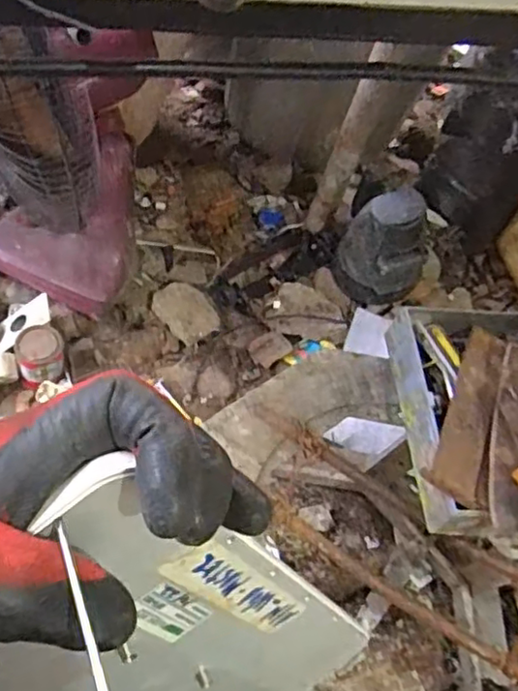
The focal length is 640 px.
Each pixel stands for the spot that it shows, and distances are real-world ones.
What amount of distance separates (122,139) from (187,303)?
11.86 inches

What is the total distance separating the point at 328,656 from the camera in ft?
1.320

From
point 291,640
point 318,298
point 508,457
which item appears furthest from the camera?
point 318,298

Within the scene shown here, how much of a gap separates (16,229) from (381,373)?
649mm

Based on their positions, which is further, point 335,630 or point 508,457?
point 508,457

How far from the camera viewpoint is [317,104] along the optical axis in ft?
4.326

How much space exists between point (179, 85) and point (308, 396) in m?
1.106

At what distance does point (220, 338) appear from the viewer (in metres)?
1.102

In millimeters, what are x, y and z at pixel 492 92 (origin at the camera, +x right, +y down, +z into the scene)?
(402, -460, 1219)

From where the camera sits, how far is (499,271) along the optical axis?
1.342 meters

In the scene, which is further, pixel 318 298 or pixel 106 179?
pixel 318 298

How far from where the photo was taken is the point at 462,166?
1.336 m

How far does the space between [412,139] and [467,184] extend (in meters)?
0.245

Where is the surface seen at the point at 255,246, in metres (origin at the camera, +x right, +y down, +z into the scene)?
(-0.019, -0.199, 1.262)

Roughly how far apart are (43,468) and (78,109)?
0.691 meters

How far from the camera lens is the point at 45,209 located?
1.010 m

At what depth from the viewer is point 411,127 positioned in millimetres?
1542

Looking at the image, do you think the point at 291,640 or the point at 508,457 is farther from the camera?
the point at 508,457

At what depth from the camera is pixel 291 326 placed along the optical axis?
116.2 cm

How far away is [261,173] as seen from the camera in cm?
133.1

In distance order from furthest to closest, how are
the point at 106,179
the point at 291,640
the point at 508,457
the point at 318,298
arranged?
the point at 318,298 → the point at 106,179 → the point at 508,457 → the point at 291,640

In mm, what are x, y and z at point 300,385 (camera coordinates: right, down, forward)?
(35, 38, 658)

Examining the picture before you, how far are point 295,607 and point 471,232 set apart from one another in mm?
1133
